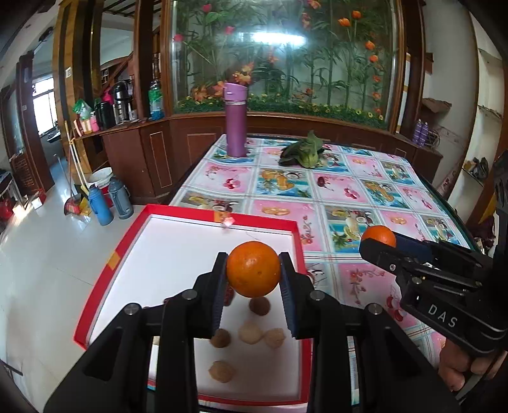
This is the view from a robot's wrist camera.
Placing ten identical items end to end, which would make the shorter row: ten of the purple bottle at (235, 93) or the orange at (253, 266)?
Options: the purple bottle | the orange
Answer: the orange
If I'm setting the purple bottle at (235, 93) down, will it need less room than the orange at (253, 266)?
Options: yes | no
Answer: no
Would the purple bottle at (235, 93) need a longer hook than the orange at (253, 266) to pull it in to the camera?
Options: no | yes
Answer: yes
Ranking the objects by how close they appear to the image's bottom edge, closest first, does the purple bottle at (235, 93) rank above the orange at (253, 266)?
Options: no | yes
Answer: no
